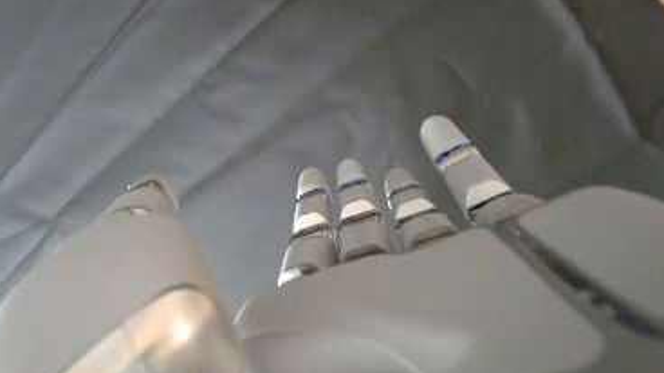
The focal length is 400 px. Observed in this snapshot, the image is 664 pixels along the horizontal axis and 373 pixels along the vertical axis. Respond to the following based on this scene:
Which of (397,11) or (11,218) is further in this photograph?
(11,218)

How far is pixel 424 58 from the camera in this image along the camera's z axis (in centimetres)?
41.5

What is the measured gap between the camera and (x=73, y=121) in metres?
0.435

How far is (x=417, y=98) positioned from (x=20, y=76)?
0.469 meters

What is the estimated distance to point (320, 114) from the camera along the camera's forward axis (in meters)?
0.428

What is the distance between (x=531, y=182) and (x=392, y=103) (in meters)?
0.149

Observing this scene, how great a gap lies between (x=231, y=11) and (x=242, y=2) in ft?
0.047

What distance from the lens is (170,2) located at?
1.318ft

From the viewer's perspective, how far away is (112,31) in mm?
409

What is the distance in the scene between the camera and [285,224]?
45.9 centimetres

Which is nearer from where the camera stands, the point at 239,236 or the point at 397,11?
the point at 397,11

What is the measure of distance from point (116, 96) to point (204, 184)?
0.471 feet

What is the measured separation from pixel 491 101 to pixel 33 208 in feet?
1.822

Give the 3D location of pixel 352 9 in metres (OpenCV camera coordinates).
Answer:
(0.017, -0.163, 0.404)

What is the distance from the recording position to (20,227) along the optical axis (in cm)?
47.1

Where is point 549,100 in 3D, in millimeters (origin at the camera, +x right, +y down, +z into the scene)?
(195, -76, 422)

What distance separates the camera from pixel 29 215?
46.7 centimetres

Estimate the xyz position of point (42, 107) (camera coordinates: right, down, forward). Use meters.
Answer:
(-0.361, -0.091, 0.432)

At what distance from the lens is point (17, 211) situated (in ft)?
1.530

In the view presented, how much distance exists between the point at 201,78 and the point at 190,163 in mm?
91
